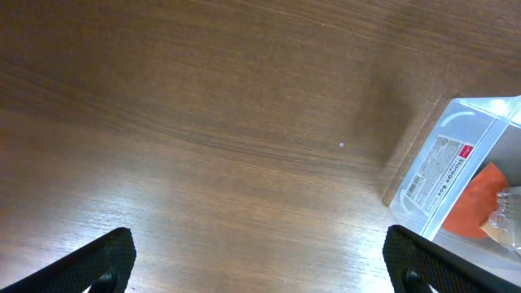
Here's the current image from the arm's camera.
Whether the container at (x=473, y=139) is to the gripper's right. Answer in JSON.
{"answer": true}
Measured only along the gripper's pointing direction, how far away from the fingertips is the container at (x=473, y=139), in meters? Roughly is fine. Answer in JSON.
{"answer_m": 0.15}
